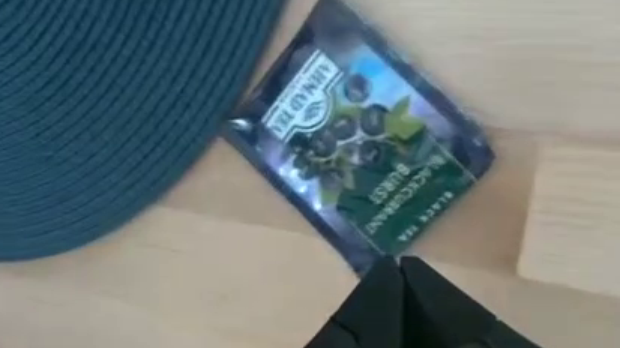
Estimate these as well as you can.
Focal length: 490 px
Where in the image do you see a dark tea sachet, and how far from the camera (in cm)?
(359, 146), 15.9 cm
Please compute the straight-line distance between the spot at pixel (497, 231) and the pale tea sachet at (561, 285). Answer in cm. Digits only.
not visible
